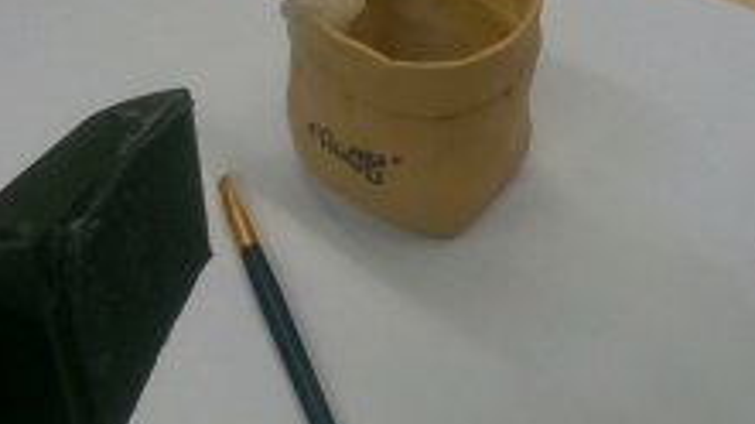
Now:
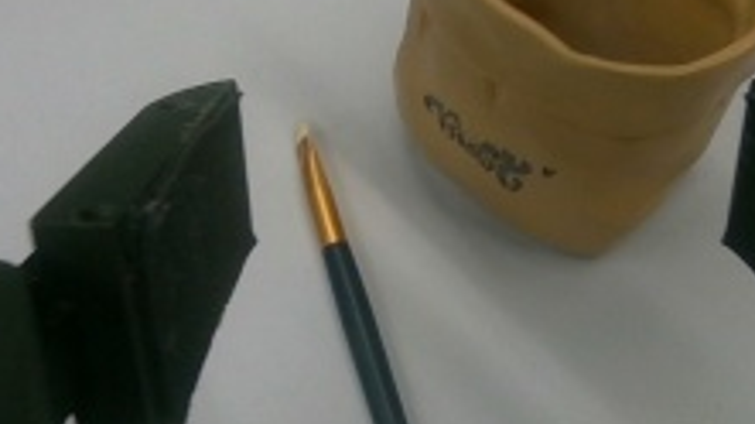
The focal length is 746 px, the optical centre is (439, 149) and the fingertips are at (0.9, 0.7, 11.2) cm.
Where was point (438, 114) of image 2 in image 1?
[319, 136]
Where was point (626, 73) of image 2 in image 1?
[426, 68]
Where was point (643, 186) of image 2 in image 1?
[471, 162]
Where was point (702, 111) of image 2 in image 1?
[490, 91]
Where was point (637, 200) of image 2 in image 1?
[471, 178]
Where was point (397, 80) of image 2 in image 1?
[290, 121]
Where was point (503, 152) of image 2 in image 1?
[365, 152]
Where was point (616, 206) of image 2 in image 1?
[457, 184]
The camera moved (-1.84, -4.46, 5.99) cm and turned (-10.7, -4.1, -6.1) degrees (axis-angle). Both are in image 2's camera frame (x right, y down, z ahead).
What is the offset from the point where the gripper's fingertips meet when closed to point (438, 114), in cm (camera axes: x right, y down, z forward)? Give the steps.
Match in image 1: (319, 136)
Lens distortion: small
With the camera's turn undone = (319, 136) rotated by (10.7, 4.1, 6.1) degrees = (381, -15)
Parallax in y = -15 - 114 = -129 px
Pixels from centre = -15 - 149 = -164 px
Depth = (focal length * move down - pixels from centre * move ahead) / parallax = (746 * (-4.46) - (-164) * 5.99) / (-129) = (-3327.16 - (-982.36)) / (-129) = -2344.8 / (-129) = 18.2 cm
Right of the camera = (x - centre x) * depth / focal length = (438 - 439) * 18.2 / 746 = 0.0 cm
Down from the camera = (y - centre y) * depth / focal length = (114 - 149) * 18.2 / 746 = -0.9 cm
From the fingertips = (right, down, depth) - fingertips = (0.0, -0.9, 18.2) - (0.9, 0.7, 11.2) = (-0.9, -1.6, 7.0) cm
Between the fingers? no
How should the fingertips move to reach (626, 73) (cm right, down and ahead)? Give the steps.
Match in image 1: (426, 68)
Lens distortion: small
With the camera's turn undone = (426, 68) rotated by (10.7, 4.1, 6.1) degrees = (497, -76)
Parallax in y = -76 - 73 = -149 px
Pixels from centre = -76 - 149 = -225 px
Depth = (focal length * move down - pixels from centre * move ahead) / parallax = (746 * (-4.46) - (-225) * 5.99) / (-149) = (-3327.16 - (-1347.75)) / (-149) = -1979.41 / (-149) = 13.3 cm
Right of the camera = (x - centre x) * depth / focal length = (626 - 439) * 13.3 / 746 = 3.3 cm
Down from the camera = (y - centre y) * depth / focal length = (73 - 149) * 13.3 / 746 = -1.4 cm
From the fingertips = (right, down, depth) - fingertips = (3.3, -1.4, 13.3) - (0.9, 0.7, 11.2) = (2.4, -2.1, 2.1) cm
Between the fingers? no
